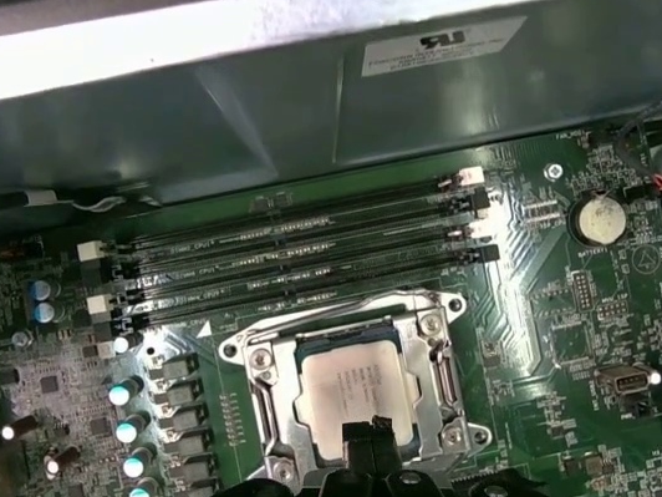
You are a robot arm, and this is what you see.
The metal socket bracket at <258, 375> nearer to the lens than point <479, 95>?
nope

Point <335, 381> nearer to the lens than point <118, 61>?
nope

Point <582, 335> nearer to the lens than point <158, 132>?
nope

